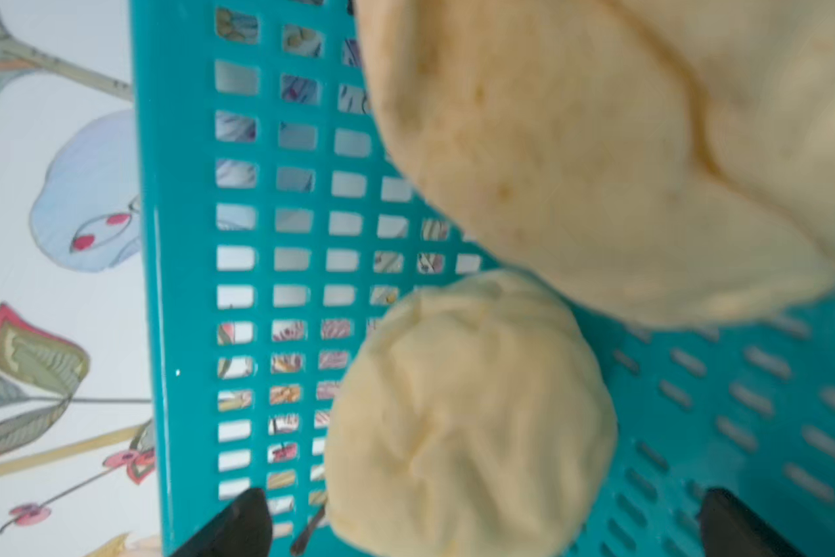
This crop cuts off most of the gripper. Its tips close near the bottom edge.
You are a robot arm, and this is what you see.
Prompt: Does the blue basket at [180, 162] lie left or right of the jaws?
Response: left

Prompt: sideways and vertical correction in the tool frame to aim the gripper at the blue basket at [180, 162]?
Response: left: 0.073 m and up: 0.062 m

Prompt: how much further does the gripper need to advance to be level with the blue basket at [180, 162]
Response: 0.041 m

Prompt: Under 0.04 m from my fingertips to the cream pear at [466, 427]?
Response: yes

